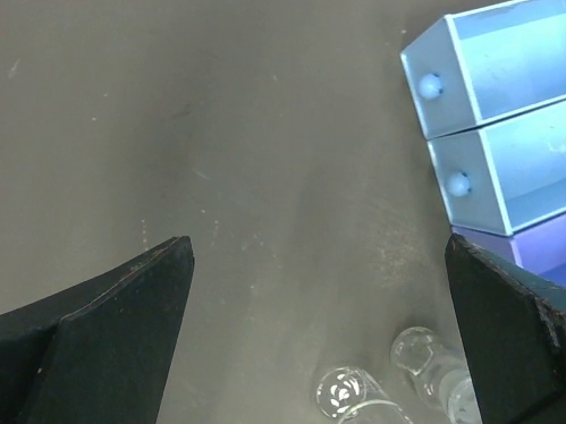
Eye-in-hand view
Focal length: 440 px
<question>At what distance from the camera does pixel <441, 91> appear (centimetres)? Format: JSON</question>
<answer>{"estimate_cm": 30.9}</answer>
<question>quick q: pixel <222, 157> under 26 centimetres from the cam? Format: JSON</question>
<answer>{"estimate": false}</answer>
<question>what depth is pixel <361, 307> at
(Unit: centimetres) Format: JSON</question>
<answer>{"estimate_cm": 35.4}</answer>
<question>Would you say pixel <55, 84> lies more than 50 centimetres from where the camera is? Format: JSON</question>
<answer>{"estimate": false}</answer>
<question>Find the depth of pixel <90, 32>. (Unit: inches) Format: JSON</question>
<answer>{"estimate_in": 12.2}</answer>
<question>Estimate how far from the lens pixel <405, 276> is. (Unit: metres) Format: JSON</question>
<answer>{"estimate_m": 0.358}</answer>
